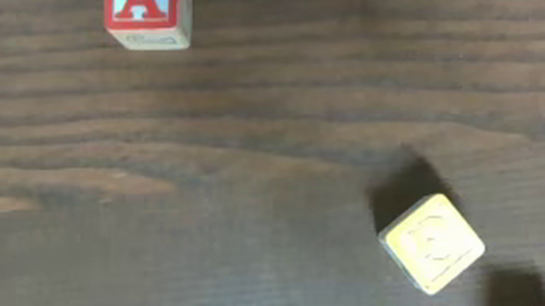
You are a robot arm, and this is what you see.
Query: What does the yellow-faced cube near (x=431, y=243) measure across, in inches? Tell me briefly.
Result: 1.2in, roughly.
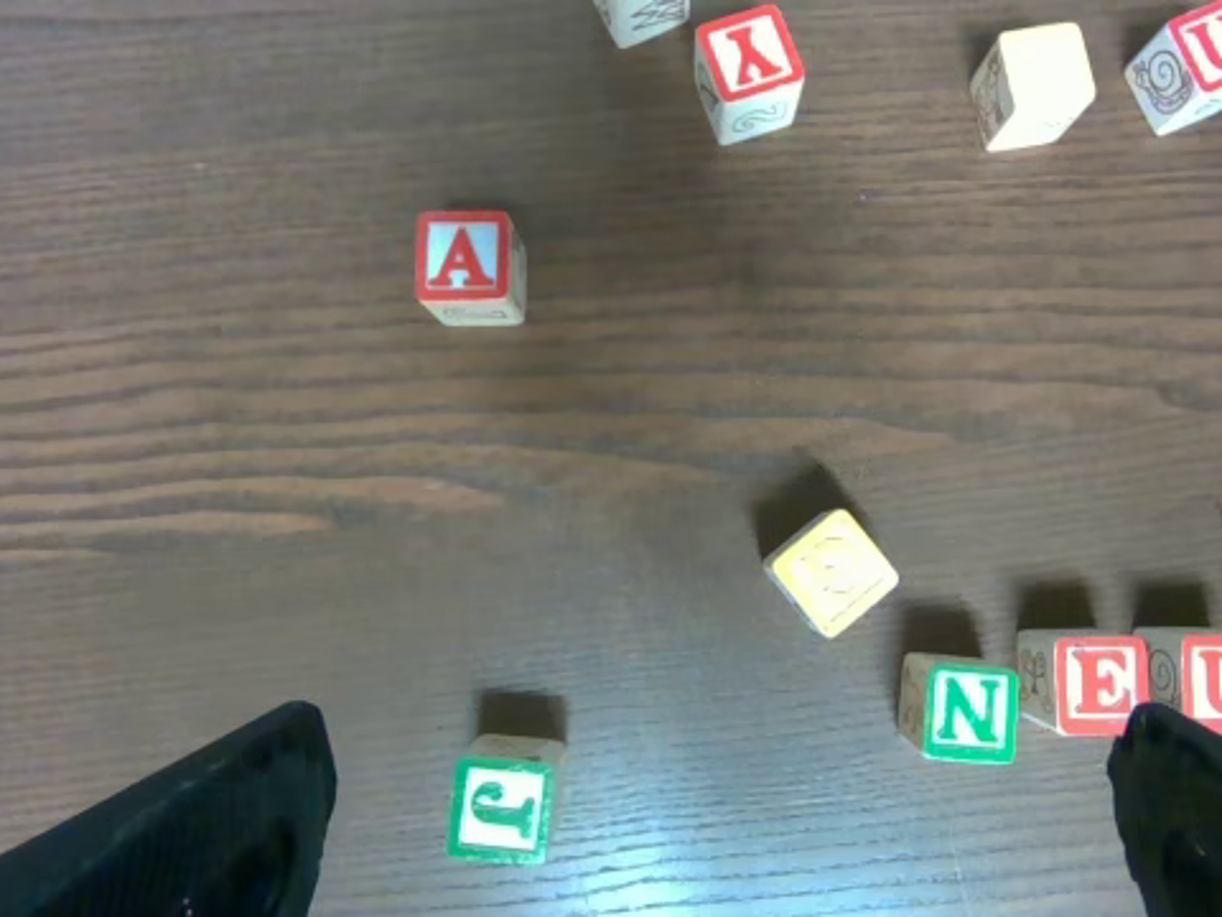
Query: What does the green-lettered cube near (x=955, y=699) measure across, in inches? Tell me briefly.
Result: 1.5in, roughly.
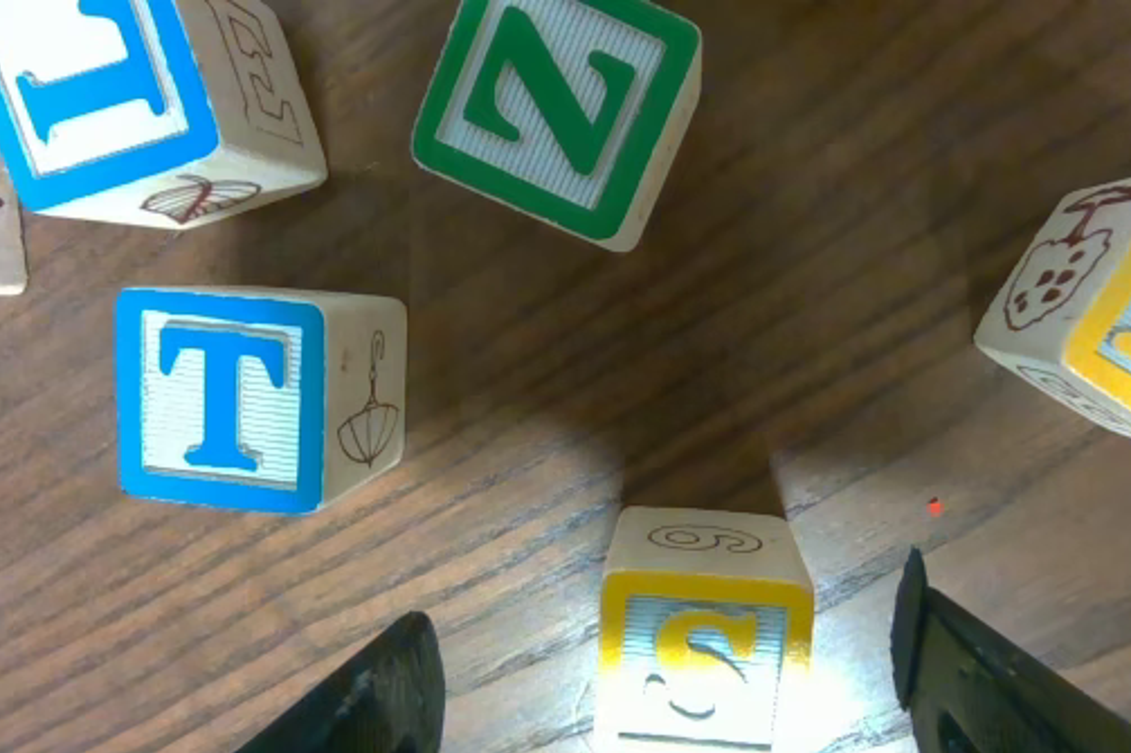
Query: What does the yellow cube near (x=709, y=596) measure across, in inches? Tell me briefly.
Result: 1.2in, roughly.
